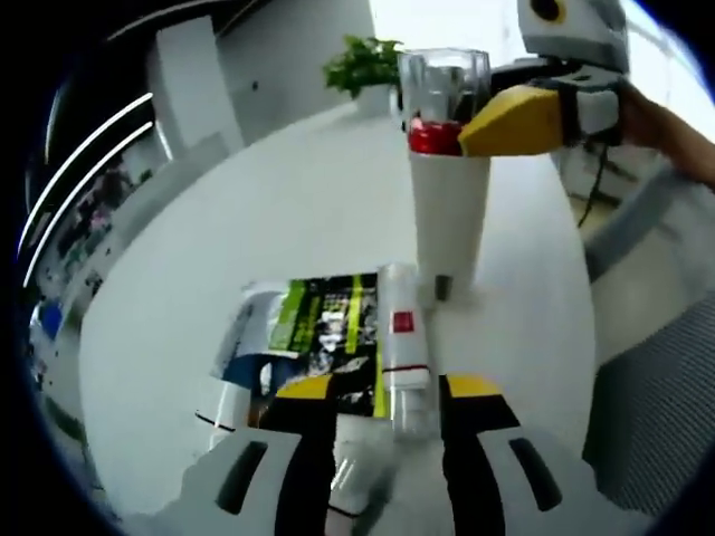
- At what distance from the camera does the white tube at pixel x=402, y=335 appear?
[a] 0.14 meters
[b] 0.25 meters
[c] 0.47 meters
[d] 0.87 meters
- a
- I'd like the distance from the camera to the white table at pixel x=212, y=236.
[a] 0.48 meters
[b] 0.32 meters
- b
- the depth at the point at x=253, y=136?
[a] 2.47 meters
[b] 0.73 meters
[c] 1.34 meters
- a
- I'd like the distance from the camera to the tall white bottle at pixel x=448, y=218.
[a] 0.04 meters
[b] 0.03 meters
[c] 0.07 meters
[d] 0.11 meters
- d
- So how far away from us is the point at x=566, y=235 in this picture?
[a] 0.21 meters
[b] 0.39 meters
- a
